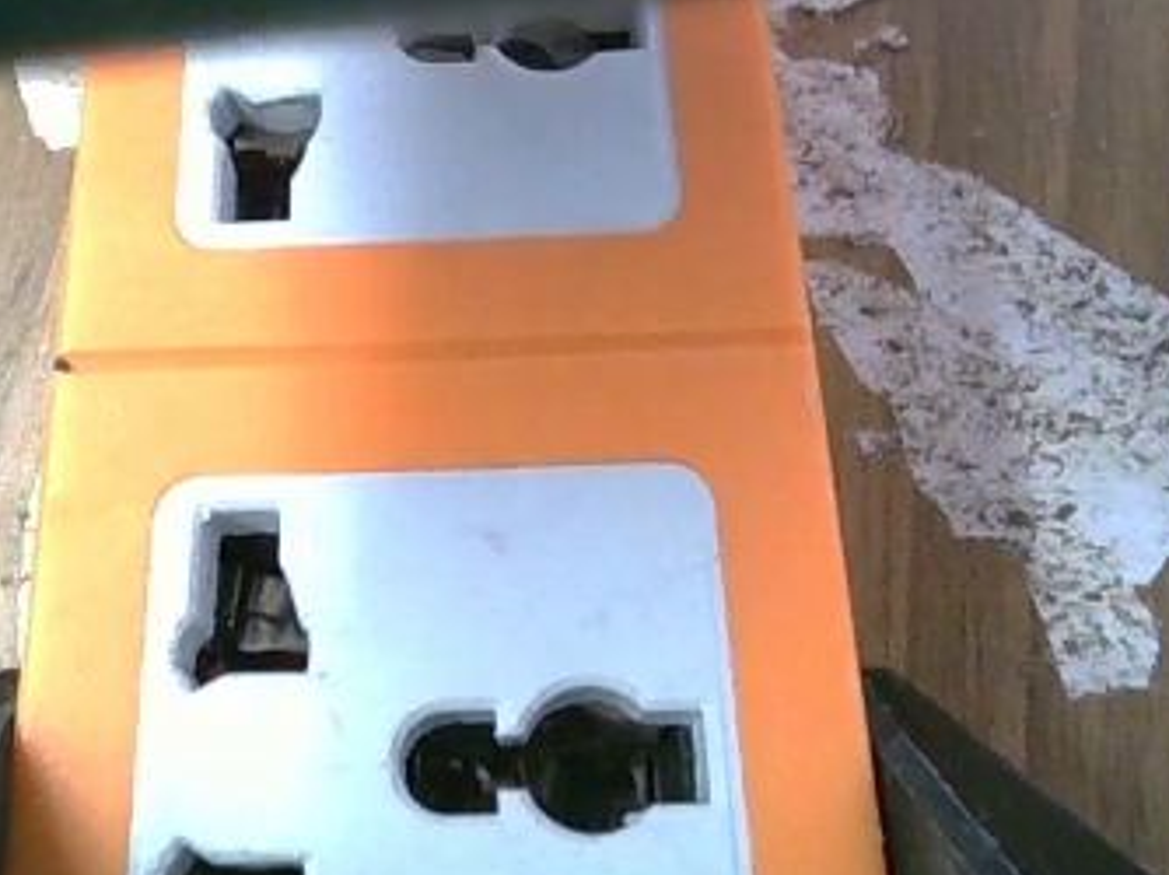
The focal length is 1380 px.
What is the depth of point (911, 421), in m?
0.11
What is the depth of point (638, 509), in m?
0.08
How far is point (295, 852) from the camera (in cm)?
7.7
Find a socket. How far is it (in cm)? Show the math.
Position in the image: (446, 855)
Edges: (133, 791), (739, 781)
Size in pixels = sqrt((739 - 133)^2 + (791 - 781)^2) = 606 px
True size: about 3.5 cm
Distance from the camera = focal length * true size / size in pixels = 1380 * 3.5 / 606 = 8.0 cm
